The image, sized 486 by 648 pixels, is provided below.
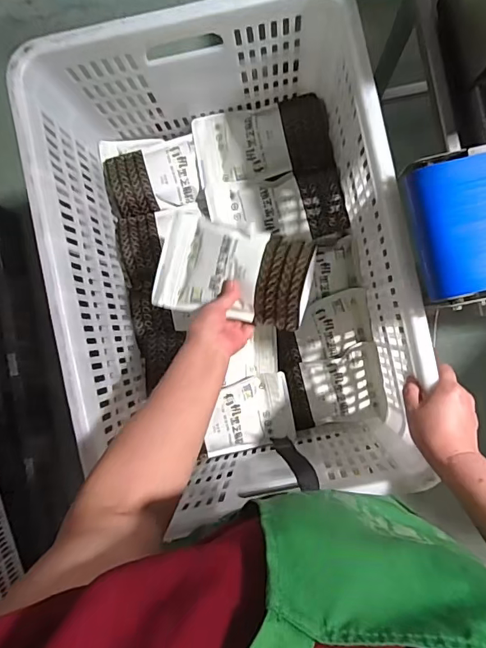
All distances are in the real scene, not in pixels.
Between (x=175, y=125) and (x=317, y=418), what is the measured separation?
0.550 meters

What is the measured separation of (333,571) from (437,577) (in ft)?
0.207

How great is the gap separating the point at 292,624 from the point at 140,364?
22.37 inches

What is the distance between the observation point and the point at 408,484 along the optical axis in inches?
19.62

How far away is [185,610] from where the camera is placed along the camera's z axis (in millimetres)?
221

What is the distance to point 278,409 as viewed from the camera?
2.392 ft

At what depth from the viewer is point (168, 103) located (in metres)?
0.697

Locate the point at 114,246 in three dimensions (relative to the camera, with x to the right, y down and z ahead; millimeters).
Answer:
(-207, -127, 728)

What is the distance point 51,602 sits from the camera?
9.83 inches

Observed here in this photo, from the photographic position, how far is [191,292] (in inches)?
24.47

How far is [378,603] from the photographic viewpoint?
8.97 inches

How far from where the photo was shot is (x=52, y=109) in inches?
23.03

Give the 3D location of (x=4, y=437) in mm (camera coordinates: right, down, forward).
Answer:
(-609, 291, 1180)

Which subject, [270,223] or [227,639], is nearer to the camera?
[227,639]

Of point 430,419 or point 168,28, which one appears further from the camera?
point 168,28

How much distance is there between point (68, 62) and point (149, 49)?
0.328ft

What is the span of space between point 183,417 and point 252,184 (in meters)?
0.410

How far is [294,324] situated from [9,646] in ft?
1.435

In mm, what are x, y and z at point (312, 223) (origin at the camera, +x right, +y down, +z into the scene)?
(111, -161, 692)

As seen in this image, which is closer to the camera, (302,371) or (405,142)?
(302,371)

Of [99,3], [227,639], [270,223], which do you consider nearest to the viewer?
[227,639]

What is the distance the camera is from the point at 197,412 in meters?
0.475

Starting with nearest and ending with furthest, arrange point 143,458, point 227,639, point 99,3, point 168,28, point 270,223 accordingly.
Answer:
point 227,639, point 143,458, point 168,28, point 270,223, point 99,3
